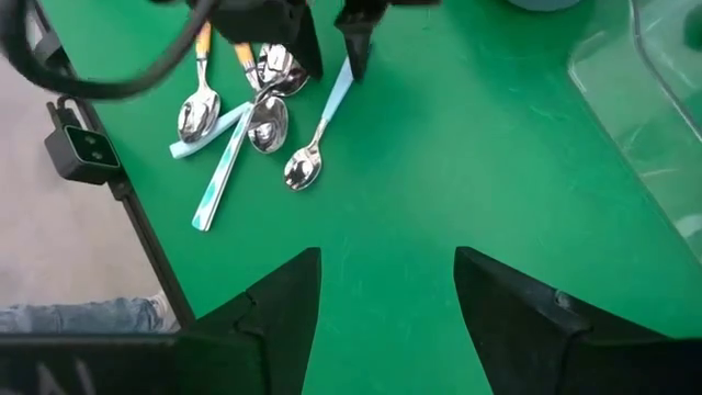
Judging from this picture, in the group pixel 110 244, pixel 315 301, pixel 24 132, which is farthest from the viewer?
pixel 24 132

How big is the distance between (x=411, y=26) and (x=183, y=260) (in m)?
0.298

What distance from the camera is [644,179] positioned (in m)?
0.268

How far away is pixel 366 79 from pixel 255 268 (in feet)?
0.644

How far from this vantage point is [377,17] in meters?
0.214

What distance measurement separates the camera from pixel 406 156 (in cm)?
30.5

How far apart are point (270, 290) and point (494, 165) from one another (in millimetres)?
259

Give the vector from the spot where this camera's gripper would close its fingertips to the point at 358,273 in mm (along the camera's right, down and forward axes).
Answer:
(-5, 44, 193)

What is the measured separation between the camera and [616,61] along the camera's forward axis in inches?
11.02

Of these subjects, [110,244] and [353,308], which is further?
[110,244]

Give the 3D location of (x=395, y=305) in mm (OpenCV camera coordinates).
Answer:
(36, 87, 294)

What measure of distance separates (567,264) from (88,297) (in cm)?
152.7

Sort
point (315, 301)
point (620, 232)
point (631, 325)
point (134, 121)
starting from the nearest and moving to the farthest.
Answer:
point (631, 325)
point (315, 301)
point (620, 232)
point (134, 121)

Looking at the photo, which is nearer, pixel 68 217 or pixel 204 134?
pixel 204 134

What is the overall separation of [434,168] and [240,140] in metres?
0.174

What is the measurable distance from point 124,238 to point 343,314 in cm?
126.8

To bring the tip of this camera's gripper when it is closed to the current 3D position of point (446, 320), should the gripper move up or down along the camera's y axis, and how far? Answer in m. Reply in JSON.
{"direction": "down", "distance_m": 0.079}

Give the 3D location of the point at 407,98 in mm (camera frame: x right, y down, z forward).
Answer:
(48, -88, 310)

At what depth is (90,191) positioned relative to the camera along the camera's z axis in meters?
1.322

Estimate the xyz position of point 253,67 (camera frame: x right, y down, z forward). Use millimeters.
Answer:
(-92, -124, 333)

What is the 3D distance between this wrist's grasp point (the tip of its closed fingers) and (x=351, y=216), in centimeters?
19.9

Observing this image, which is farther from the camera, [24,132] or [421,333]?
[24,132]

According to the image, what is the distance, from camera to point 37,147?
139.2cm

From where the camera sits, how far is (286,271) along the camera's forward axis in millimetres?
86

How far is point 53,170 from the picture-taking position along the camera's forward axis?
136.6 centimetres

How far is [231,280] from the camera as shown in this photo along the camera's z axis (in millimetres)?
320

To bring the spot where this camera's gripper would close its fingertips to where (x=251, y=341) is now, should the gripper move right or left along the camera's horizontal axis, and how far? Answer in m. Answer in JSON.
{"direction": "left", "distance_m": 0.026}
